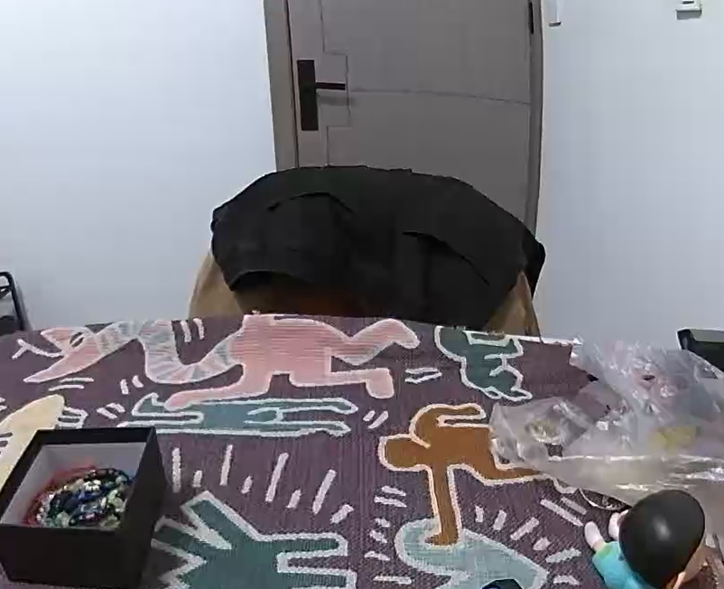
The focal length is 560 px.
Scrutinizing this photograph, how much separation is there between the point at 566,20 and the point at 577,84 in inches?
8.37

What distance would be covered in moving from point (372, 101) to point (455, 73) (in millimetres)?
293

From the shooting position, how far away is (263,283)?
81.5 cm

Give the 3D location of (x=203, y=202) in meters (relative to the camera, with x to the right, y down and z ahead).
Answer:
(-0.514, -0.320, 1.810)

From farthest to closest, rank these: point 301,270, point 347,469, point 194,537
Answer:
point 301,270
point 347,469
point 194,537

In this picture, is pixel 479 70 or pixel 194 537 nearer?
pixel 194 537

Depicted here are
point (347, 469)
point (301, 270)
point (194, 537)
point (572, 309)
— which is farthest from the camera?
point (572, 309)

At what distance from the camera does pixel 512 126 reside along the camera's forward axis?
1.798 m

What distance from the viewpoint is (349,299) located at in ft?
2.761

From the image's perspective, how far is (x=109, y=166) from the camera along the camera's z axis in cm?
172.2

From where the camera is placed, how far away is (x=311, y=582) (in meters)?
0.331

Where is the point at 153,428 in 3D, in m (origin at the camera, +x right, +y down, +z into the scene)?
(-0.156, 0.098, 0.386)

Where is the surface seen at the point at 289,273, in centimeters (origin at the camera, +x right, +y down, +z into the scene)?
(-10.2, -3.1, 79.5)

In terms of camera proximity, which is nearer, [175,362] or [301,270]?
[175,362]

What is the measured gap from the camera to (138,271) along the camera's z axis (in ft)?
6.121

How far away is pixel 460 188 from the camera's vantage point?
0.864 meters

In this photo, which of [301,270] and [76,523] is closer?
[76,523]

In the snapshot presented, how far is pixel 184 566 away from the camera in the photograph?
332 mm

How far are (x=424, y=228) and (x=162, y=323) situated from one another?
39.4 centimetres

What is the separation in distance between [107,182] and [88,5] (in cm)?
64.5

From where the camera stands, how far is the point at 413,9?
1632mm

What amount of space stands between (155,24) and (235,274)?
4.121ft

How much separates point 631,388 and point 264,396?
0.360m
